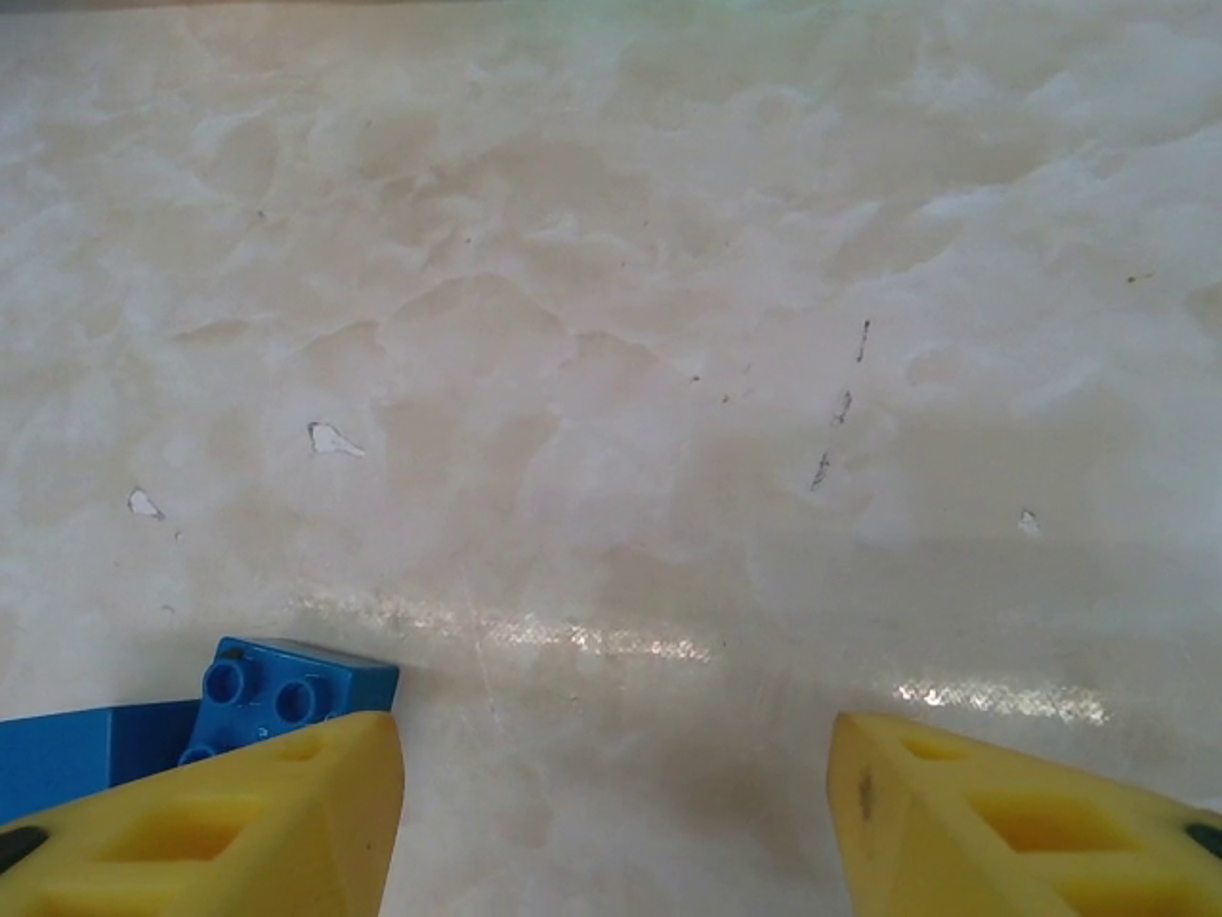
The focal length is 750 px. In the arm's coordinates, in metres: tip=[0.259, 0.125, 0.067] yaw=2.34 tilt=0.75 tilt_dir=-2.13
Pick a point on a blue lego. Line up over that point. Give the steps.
Blue lego: at (270, 688)
Where the gripper would land: (680, 722)
Offset right in the image ≈ -0.078 m
Offset up in the image ≈ 0.007 m
Image right, in the arm's axes = (cos(yaw), sin(yaw)) = (cos(2.34), sin(2.34)) = (-0.696, 0.718)
Image up, in the arm's axes = (-sin(yaw), cos(yaw)) = (-0.718, -0.696)
Move = offset right * image right + offset up * image up = -0.078 * (-0.696, 0.718) + 0.007 * (-0.718, -0.696) = (0.049, -0.061) m
Target = tip + move = (0.259, 0.125) + (0.049, -0.061) = (0.308, 0.064) m
Length of the move = sqrt(0.049^2 + (-0.061)^2) = 0.078 m
Lined up to begin with (within 0.02 m)? 0.078 >= 0.02, so no
